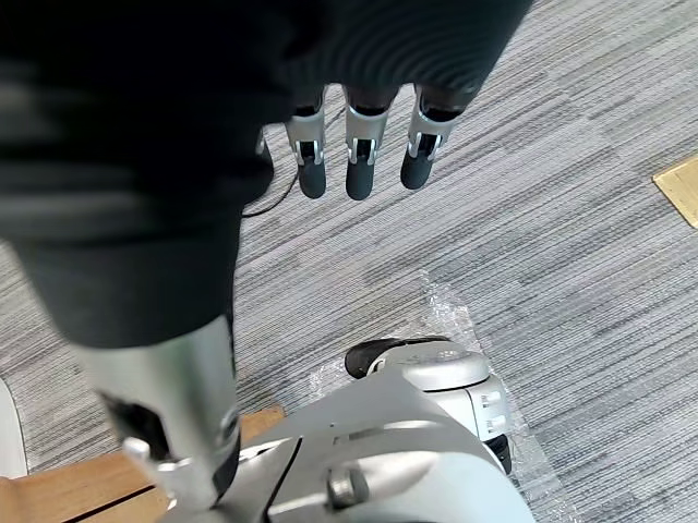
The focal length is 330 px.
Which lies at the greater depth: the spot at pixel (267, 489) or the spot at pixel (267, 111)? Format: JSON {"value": "spot at pixel (267, 489)"}
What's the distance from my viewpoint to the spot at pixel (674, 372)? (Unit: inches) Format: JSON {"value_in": 20.1}
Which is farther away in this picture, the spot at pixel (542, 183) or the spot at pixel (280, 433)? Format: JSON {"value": "spot at pixel (542, 183)"}
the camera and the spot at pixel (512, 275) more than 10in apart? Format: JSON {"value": true}
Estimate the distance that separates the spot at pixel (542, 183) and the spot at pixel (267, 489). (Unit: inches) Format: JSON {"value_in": 26.2}
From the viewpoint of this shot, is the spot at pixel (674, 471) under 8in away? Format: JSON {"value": false}
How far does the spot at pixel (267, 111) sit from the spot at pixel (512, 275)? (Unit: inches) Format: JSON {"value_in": 24.1}
